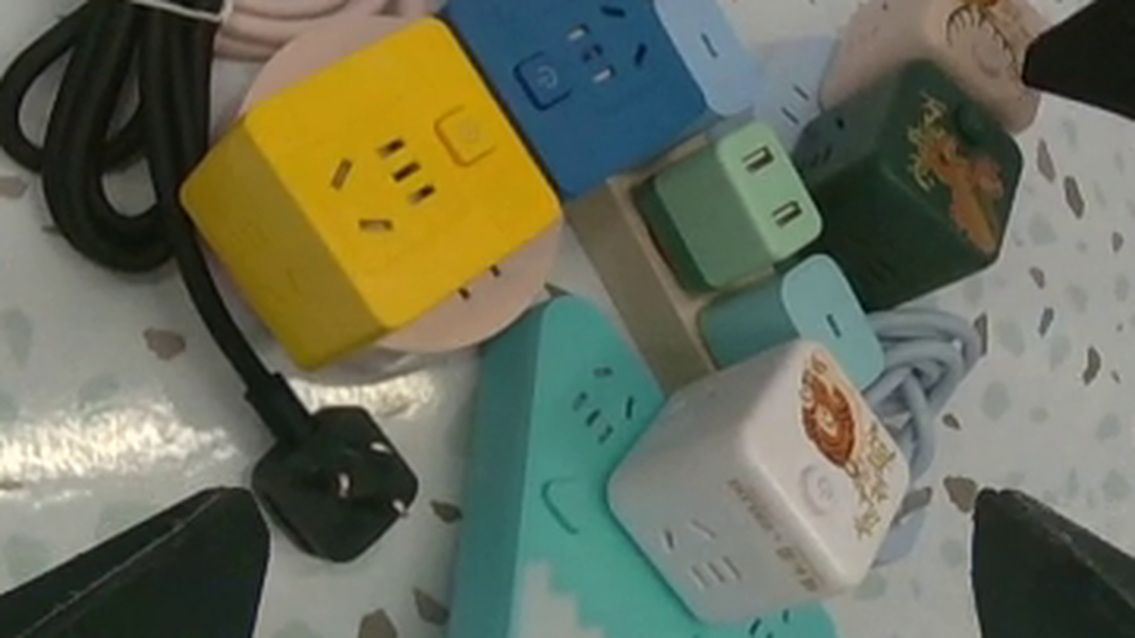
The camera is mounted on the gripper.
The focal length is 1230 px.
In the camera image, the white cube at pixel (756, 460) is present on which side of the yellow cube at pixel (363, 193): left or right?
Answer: right
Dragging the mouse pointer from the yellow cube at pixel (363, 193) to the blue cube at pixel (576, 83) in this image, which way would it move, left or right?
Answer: right
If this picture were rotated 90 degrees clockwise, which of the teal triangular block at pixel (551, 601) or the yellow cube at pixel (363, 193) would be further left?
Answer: the teal triangular block
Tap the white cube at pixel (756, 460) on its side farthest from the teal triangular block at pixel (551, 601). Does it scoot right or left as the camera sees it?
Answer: left
